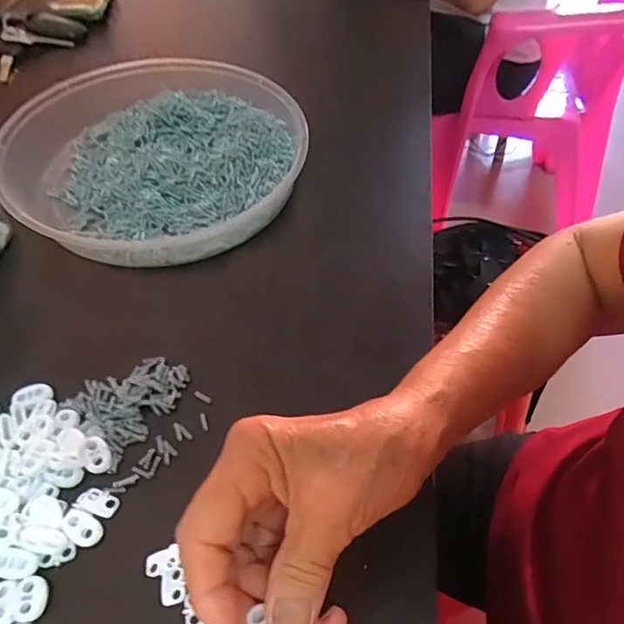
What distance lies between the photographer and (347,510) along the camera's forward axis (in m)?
0.189

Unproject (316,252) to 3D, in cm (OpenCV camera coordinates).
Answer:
(0.8, -4.4, 44.2)

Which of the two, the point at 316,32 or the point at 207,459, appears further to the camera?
the point at 316,32

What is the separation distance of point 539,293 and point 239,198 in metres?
0.258

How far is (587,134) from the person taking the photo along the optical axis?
4.071ft

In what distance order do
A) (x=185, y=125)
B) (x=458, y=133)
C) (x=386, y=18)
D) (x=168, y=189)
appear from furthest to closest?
(x=458, y=133), (x=386, y=18), (x=185, y=125), (x=168, y=189)

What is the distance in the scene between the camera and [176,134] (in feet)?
1.705

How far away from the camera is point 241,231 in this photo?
42.7cm

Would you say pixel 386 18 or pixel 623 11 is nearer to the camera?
pixel 386 18

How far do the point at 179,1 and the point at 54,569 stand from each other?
0.688 meters

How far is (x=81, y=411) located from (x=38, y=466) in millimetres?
41

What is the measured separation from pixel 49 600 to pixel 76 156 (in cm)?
37.0

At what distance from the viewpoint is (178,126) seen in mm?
523

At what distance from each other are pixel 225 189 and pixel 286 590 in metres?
0.340

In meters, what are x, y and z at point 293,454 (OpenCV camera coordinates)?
(-0.006, 0.057, 0.201)

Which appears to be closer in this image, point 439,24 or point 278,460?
point 278,460

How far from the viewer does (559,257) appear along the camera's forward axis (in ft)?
1.004

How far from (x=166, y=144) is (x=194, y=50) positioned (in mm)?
332

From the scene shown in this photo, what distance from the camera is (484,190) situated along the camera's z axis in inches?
63.68

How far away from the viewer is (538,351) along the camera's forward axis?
0.288 m

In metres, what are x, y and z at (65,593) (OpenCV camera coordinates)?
(-0.127, 0.149, 0.275)

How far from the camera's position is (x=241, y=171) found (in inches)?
18.34

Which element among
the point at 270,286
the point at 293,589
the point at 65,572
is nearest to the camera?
the point at 293,589
